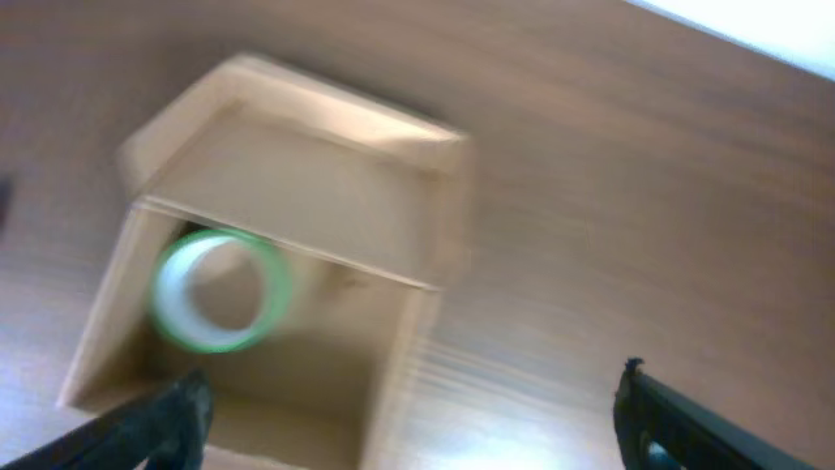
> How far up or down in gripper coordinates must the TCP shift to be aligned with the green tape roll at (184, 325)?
Down by 13 centimeters
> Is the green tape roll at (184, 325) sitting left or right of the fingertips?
Left
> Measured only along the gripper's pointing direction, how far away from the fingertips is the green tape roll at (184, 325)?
Approximately 20 centimeters
